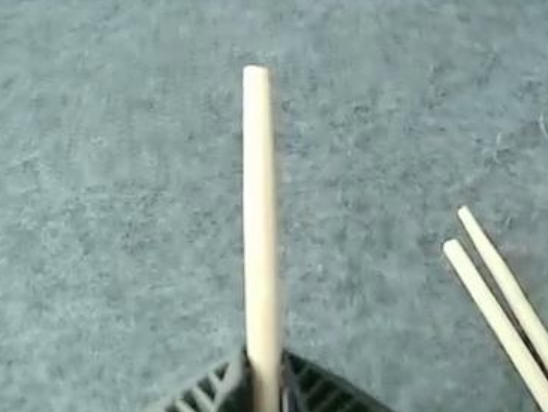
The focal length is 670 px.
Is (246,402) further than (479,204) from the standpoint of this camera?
No

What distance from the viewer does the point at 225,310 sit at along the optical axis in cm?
22.6

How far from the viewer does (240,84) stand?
0.293 m

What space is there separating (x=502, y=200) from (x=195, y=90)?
13.6 centimetres

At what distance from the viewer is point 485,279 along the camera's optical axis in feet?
0.725

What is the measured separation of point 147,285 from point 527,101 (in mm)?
163

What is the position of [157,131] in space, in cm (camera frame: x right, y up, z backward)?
(-4.7, 3.0, -28.2)

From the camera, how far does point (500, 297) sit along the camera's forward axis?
216 millimetres

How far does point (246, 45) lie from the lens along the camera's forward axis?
12.12 inches

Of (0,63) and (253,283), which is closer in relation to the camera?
(253,283)

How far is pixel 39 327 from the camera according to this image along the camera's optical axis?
0.761 feet

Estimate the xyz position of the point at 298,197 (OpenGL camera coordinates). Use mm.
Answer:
(9, 3, -253)

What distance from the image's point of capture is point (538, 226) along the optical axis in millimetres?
230

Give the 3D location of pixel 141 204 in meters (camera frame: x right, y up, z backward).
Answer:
(-0.050, 0.000, -0.260)

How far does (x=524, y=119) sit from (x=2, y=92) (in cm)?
22.0

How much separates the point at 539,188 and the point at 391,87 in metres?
0.076

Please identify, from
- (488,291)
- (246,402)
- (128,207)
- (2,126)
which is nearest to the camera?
(246,402)

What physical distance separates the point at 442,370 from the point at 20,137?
0.194 meters

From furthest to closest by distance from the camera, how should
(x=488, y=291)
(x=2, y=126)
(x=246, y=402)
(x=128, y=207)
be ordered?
(x=2, y=126)
(x=128, y=207)
(x=488, y=291)
(x=246, y=402)

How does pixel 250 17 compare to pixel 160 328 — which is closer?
pixel 160 328

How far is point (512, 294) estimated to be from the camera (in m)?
0.214

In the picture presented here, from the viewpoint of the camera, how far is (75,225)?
25.8 centimetres

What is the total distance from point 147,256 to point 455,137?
0.125 m
